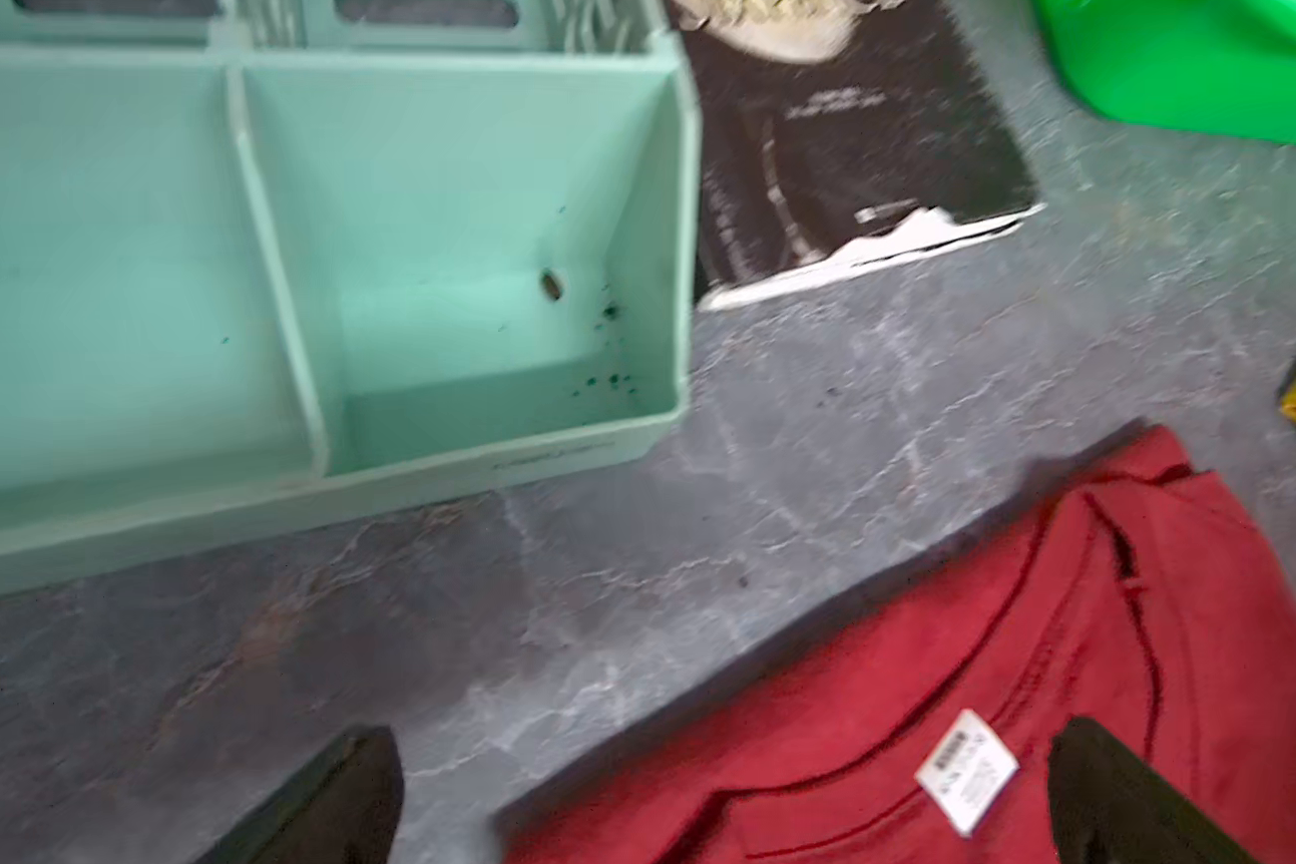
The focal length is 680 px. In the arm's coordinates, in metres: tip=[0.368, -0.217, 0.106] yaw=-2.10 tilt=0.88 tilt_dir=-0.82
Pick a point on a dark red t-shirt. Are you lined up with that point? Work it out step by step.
Dark red t-shirt: at (763, 849)
Spot straight below the gripper: (599, 696)
Error right in the picture ~ 0.044 m
Error up in the picture ~ -0.035 m
Picture right, in the arm's axes = (cos(yaw), sin(yaw)) = (cos(-2.10), sin(-2.10)) = (-0.505, -0.863)
Picture up, in the arm's axes = (-sin(yaw), cos(yaw)) = (0.863, -0.505)
Move = error right * picture right + error up * picture up = 0.044 * (-0.505, -0.863) + (-0.035) * (0.863, -0.505) = (-0.052, -0.020) m
Goal = tip + move = (0.368, -0.217) + (-0.052, -0.020) = (0.316, -0.237) m
Distance to move = sqrt((-0.052)**2 + (-0.020)**2) = 0.056 m
Lined up (within 0.02 m)? 0.056 >= 0.02, so no
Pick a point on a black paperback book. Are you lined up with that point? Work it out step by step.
Black paperback book: at (863, 164)
Spot straight below the gripper: (599, 696)
Error right in the picture ~ 0.084 m
Error up in the picture ~ 0.170 m
Picture right, in the arm's axes = (cos(yaw), sin(yaw)) = (cos(-2.10), sin(-2.10)) = (-0.505, -0.863)
Picture up, in the arm's axes = (-sin(yaw), cos(yaw)) = (0.863, -0.505)
Move = error right * picture right + error up * picture up = 0.084 * (-0.505, -0.863) + 0.170 * (0.863, -0.505) = (0.104, -0.158) m
Goal = tip + move = (0.368, -0.217) + (0.104, -0.158) = (0.472, -0.375) m
Distance to move = sqrt(0.104**2 + (-0.158)**2) = 0.189 m
Lined up (within 0.02 m)? 0.189 >= 0.02, so no
